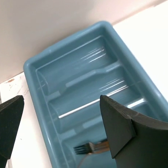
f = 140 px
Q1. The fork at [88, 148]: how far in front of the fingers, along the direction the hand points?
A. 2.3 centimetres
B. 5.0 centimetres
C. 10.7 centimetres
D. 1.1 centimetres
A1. A

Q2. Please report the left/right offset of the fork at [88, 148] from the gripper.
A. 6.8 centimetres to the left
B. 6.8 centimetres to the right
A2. B

